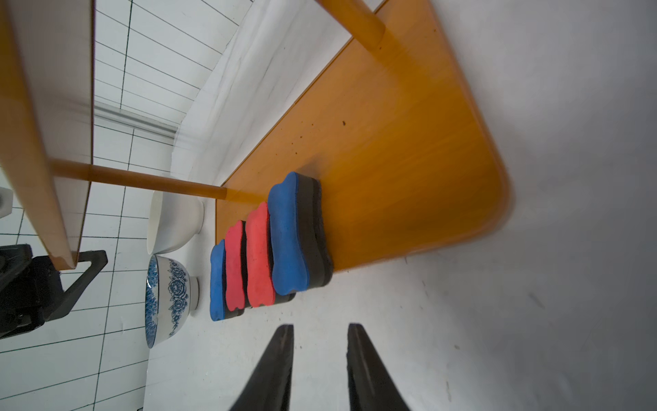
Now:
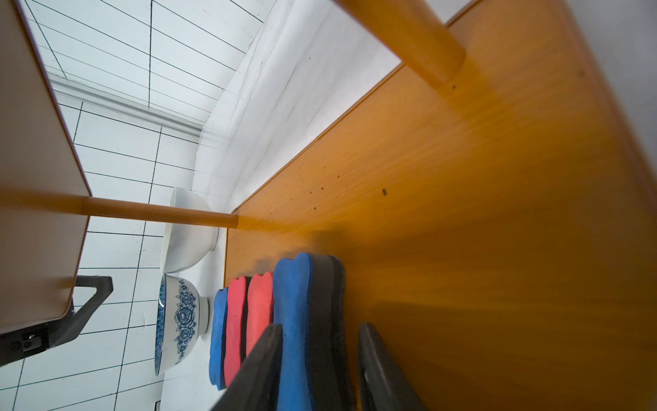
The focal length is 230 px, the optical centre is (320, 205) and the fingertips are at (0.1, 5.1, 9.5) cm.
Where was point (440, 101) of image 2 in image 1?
[373, 58]
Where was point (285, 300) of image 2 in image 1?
[279, 210]
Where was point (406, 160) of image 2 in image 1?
[356, 100]
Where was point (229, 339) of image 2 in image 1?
[229, 274]
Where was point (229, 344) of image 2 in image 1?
[229, 277]
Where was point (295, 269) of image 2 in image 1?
[285, 186]
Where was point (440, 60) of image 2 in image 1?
[372, 32]
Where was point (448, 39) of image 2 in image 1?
[375, 20]
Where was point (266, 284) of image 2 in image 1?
[261, 211]
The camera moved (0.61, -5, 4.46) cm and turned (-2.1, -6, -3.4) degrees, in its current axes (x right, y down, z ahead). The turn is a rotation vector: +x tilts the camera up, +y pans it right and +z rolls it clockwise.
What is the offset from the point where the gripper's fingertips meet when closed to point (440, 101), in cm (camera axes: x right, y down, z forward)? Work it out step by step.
Same point in image 1: (373, 58)
Lens distortion: small, but non-square pixels can throw off triangulation
Depth ≈ 9.2 cm
Right of the camera ≈ 4.9 cm
Down from the camera ≈ -3.9 cm
Offset = (right, down, depth) − fingertips = (4.9, -3.9, 9.2) − (0.1, 5.1, 9.5) = (4.8, -9.0, -0.3) cm
Between the fingers? no
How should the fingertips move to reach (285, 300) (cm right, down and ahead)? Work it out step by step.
Same point in image 1: (279, 210)
Lens distortion: small
Corrected for the turn = (279, 210) rotated by (2.1, 6, 3.4) degrees = (303, 200)
Disparity in y = 200 − 300 = -100 px
Pixels from centre = 200 − 205 = -5 px
Depth = (focal length × move down − pixels from centre × move ahead) ÷ disparity = (230 × (-5) − (-5) × 4.46) ÷ (-100) = (-1150 − (-22.3)) ÷ (-100) = -1127.7 ÷ (-100) = 11.3 cm
Right of the camera ≈ -1.7 cm
Down from the camera ≈ 4.3 cm
Offset = (right, down, depth) − fingertips = (-1.7, 4.3, 11.3) − (0.1, 5.1, 9.5) = (-1.8, -0.8, 1.8) cm
Between the fingers? no
